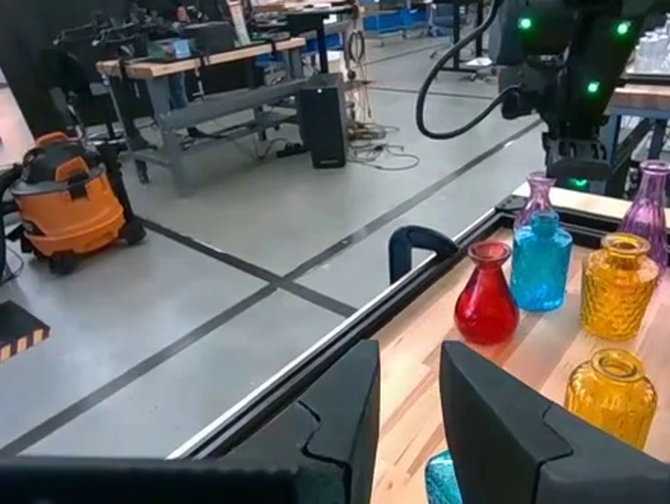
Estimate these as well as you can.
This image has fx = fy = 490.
Gripper needs to face the yellow vase at (613, 396). What's the shift across and up/down (centimetres)? Return JSON. Count right and down as positive.
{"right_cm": 15.9, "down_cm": 14.1}

How long is a straight line from the fingertips to the red vase at (487, 316) (centimetres)? Return JSON.
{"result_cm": 41.6}

How far is the yellow vase at (613, 396) beyond where the jaws currently end, along the gripper axis (centimetres)? Return JSON.
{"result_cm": 19.8}

